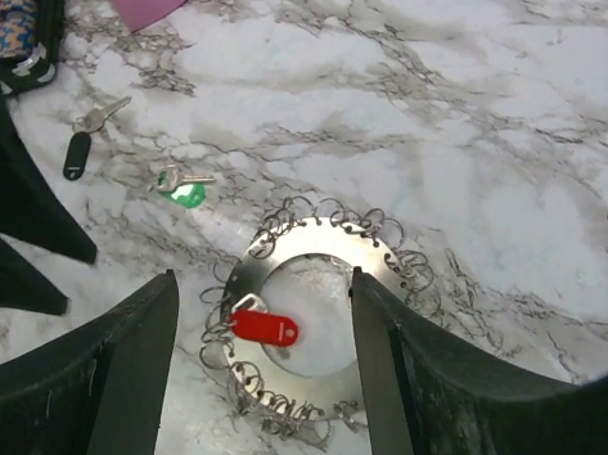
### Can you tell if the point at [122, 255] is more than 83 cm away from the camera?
nope

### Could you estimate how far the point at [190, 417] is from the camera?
35.8 cm from the camera.

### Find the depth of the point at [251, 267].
Its depth is about 38.2 cm.

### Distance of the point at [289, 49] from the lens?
It's about 43.7 cm away.

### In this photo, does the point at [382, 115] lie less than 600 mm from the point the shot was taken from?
yep

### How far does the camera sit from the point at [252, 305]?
Maybe 37.2 cm.

